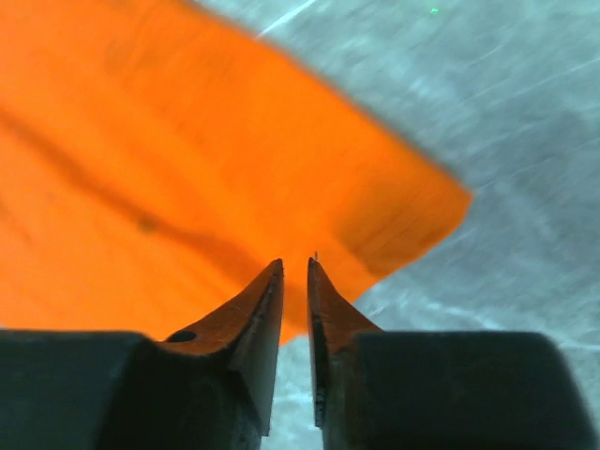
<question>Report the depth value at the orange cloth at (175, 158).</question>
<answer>17 cm, roughly.</answer>
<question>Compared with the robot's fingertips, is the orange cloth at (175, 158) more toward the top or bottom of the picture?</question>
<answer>The orange cloth at (175, 158) is nearer the top of the picture than the robot's fingertips.</answer>
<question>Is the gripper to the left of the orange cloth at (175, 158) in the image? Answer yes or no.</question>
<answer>No.</answer>
